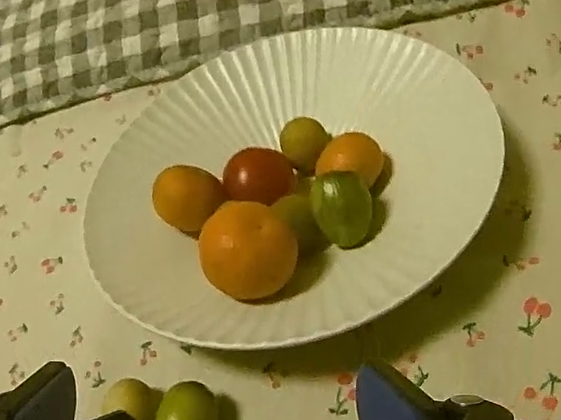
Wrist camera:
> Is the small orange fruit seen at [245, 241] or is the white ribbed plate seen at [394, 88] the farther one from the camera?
the white ribbed plate
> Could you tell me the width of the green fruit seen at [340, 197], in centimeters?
2.7 centimeters
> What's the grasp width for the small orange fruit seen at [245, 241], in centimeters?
4.2 centimeters
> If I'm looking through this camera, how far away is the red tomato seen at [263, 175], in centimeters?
29.8 centimeters
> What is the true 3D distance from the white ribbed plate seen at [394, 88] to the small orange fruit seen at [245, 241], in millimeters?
133 millimeters
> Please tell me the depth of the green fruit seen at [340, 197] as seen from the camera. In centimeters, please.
26.0 centimeters
